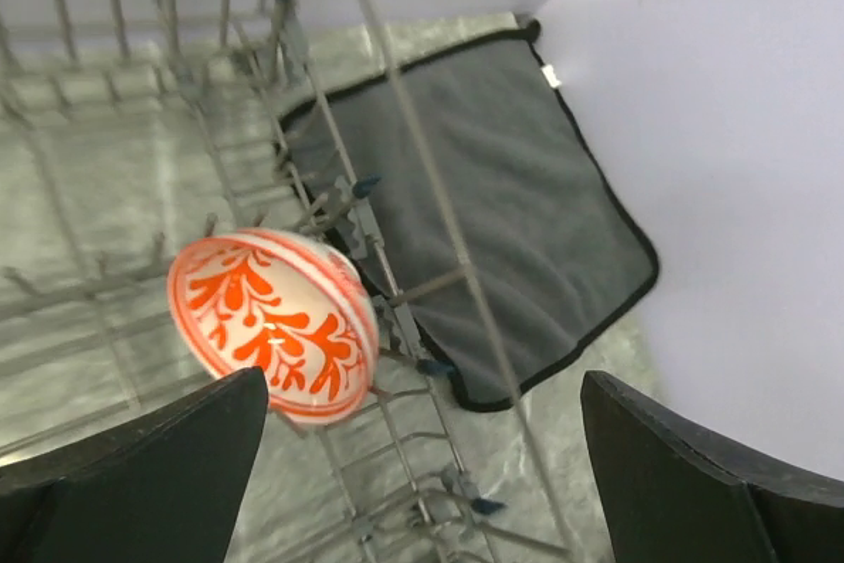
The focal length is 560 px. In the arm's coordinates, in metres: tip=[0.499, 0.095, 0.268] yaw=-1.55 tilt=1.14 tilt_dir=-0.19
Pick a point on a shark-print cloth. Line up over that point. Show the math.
Shark-print cloth: at (563, 261)
Where the gripper would land: (302, 410)
Gap right in the image ≈ 0.237 m
Gap up in the image ≈ 0.141 m
Image right, in the arm's axes = (cos(yaw), sin(yaw)) = (cos(-1.55), sin(-1.55)) = (0.021, -1.000)
Image up, in the arm's axes = (-sin(yaw), cos(yaw)) = (1.000, 0.021)
Move = gap right · image right + gap up · image up = 0.237 · (0.021, -1.000) + 0.141 · (1.000, 0.021) = (0.146, -0.234) m
Target = tip + move = (0.499, 0.095) + (0.146, -0.234) = (0.645, -0.139) m
Distance to move = √(0.146² + (-0.234)²) = 0.276 m
Lined up before the move (within 0.02 m)? 0.276 ≥ 0.02, so no
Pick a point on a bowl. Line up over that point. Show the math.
Bowl: at (270, 299)
Where the gripper would land: (302, 410)
Gap right in the image ≈ -0.021 m
Gap up in the image ≈ 0.062 m
Image right, in the arm's axes = (cos(yaw), sin(yaw)) = (cos(-1.55), sin(-1.55)) = (0.021, -1.000)
Image up, in the arm's axes = (-sin(yaw), cos(yaw)) = (1.000, 0.021)
Move = gap right · image right + gap up · image up = -0.021 · (0.021, -1.000) + 0.062 · (1.000, 0.021) = (0.062, 0.022) m
Target = tip + move = (0.499, 0.095) + (0.062, 0.022) = (0.561, 0.117) m
Distance to move = √(0.062² + 0.022²) = 0.066 m
Lined up before the move (within 0.02 m)? 0.066 ≥ 0.02, so no
